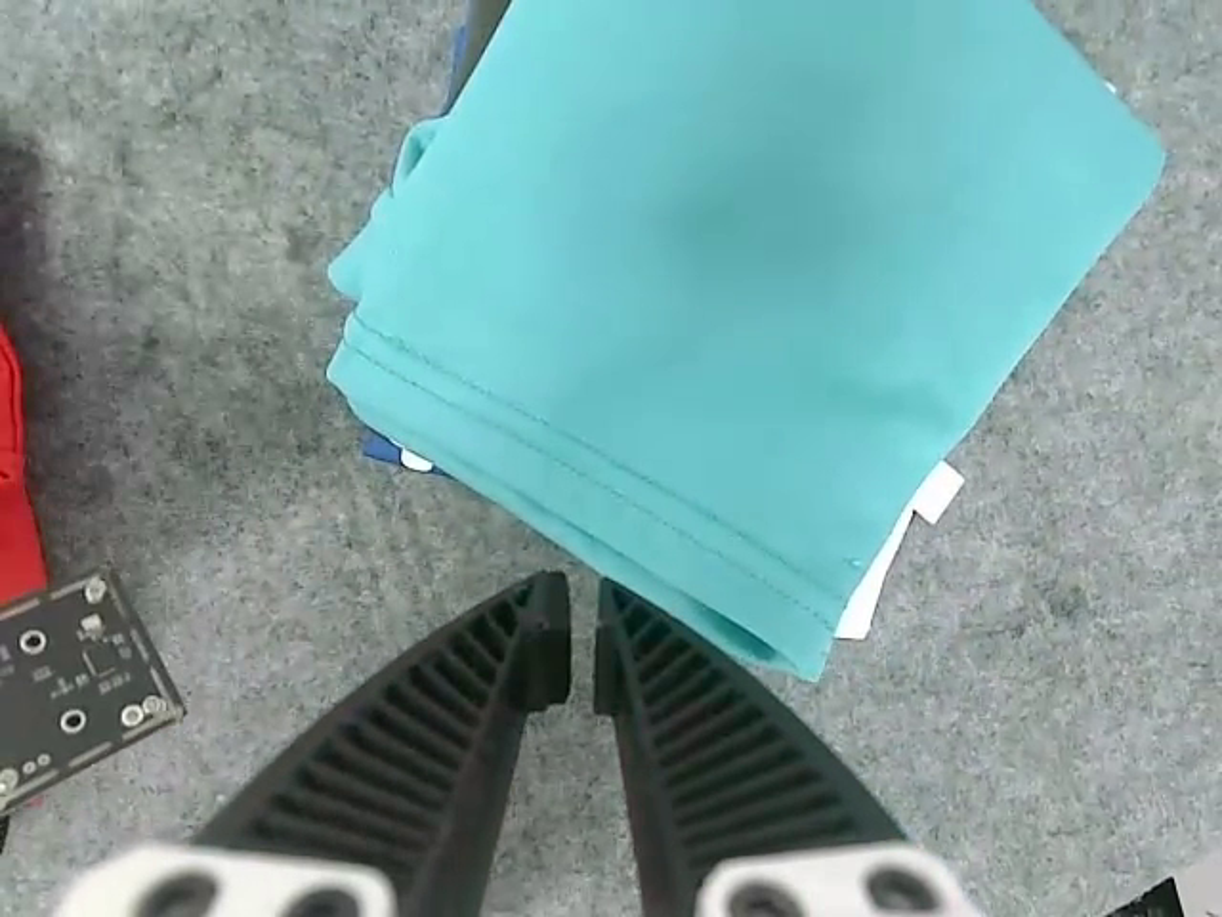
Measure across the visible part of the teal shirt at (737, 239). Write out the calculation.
Real size ~ 14.0 cm
Endpoints: (479, 62), (984, 410)
Size in pixels = sqrt((984 - 479)**2 + (410 - 62)**2) = 613 px
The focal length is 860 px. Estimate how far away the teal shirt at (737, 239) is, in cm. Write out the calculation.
Distance from the camera = focal length * real size / size in pixels = 860 * 14.0 / 613 = 19.6 cm
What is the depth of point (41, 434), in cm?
25.9
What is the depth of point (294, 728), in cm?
27.2
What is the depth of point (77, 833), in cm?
27.0
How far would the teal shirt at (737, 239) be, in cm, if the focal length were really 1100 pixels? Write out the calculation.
Distance from the camera = focal length * real size / size in pixels = 1100 * 14.0 / 613 = 25.1 cm
